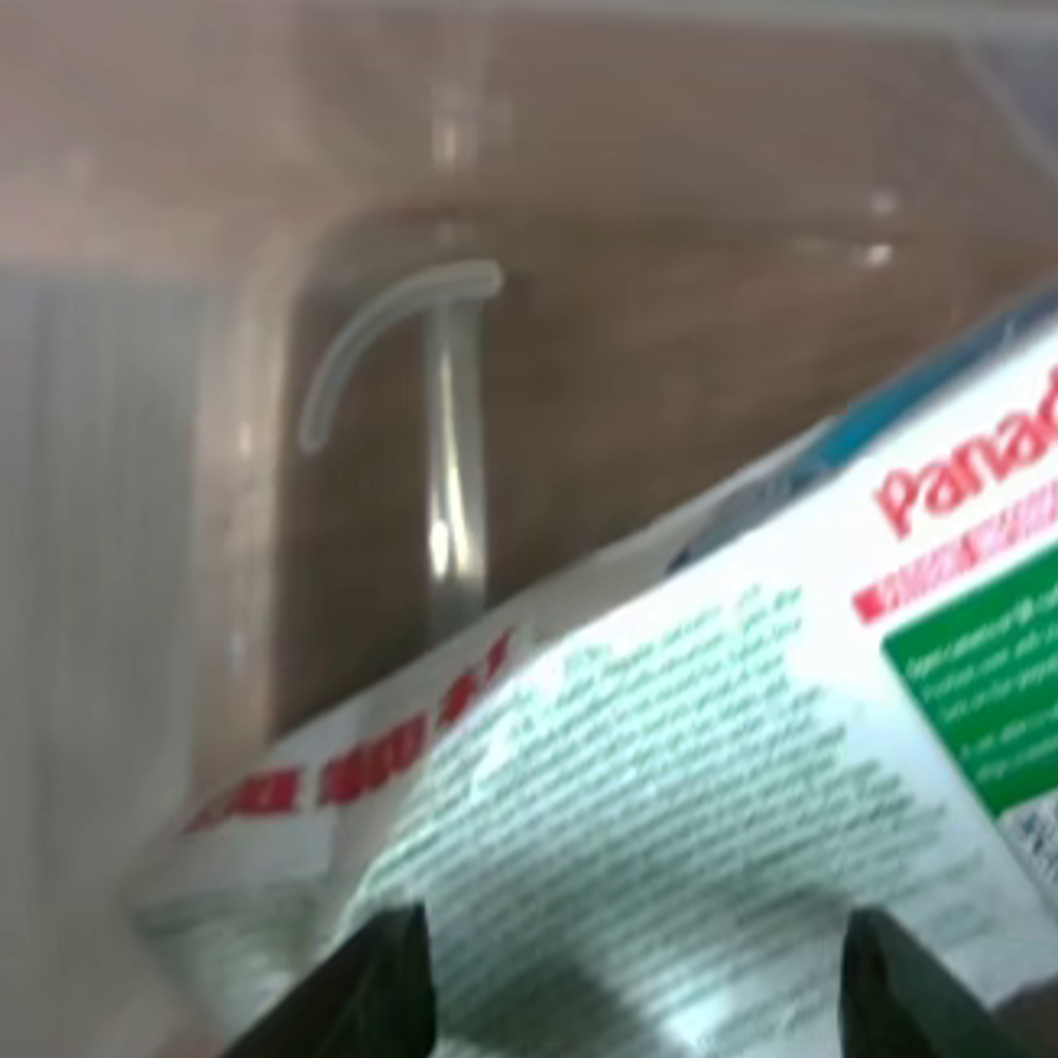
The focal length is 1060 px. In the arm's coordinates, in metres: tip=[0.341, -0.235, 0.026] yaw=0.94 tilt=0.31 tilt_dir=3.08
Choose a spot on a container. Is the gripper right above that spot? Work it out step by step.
Container: pixel (8, 228)
Going straight down, the gripper lands at: (639, 945)
Gap right in the picture ≈ -0.087 m
Gap up in the picture ≈ 0.070 m
Picture right, in the arm's axes = (cos(yaw), sin(yaw)) = (cos(0.94), sin(0.94)) = (0.590, 0.808)
Picture up, in the arm's axes = (-sin(yaw), cos(yaw)) = (-0.808, 0.590)
Move = gap right · picture right + gap up · picture up = -0.087 · (0.590, 0.808) + 0.070 · (-0.808, 0.590) = (-0.108, -0.029) m
Goal = tip + move = (0.341, -0.235) + (-0.108, -0.029) = (0.233, -0.264) m
Distance to move = √((-0.108)² + (-0.029)²) = 0.112 m
Lined up (within 0.02 m)? 0.112 ≥ 0.02, so no
